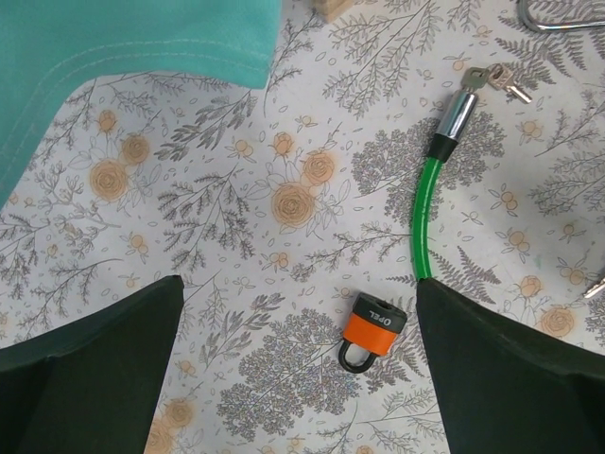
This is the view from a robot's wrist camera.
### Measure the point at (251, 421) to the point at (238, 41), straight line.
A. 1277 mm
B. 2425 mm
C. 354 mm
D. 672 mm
C

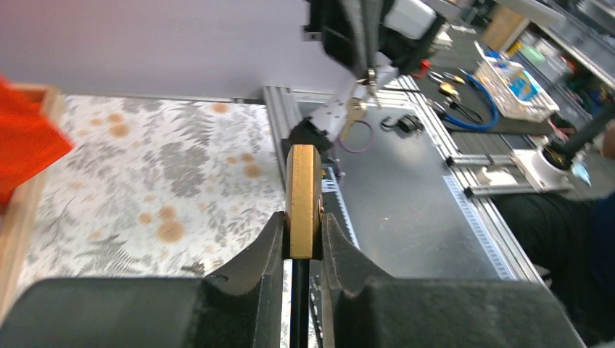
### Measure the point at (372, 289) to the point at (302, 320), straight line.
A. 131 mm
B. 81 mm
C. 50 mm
B

